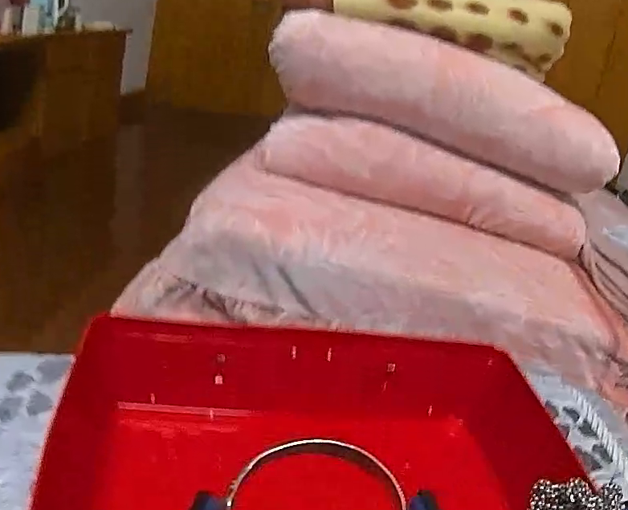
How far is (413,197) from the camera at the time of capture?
0.854 meters

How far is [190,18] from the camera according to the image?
346.9cm

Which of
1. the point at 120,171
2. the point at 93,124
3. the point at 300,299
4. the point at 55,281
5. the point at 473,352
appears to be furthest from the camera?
the point at 93,124

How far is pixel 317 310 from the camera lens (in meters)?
0.708

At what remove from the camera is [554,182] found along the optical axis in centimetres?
84.4

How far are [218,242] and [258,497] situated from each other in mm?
490

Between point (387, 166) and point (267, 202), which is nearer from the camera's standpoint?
point (267, 202)

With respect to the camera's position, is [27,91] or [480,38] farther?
[27,91]

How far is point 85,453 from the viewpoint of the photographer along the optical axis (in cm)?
20.2

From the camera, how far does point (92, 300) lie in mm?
1211

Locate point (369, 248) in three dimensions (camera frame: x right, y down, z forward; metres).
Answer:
(0.081, -0.010, 0.725)

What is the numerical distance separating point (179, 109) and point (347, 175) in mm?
3136

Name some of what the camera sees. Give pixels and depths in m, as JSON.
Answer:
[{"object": "red tray", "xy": [152, 471], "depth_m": 0.234}]

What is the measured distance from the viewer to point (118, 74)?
247.5 cm

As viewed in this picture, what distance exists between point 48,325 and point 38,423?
38.37 inches

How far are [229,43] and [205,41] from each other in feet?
0.649

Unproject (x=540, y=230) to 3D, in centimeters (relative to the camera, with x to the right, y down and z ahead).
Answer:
(41.9, -6.2, 85.9)

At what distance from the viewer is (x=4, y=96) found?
178.5cm
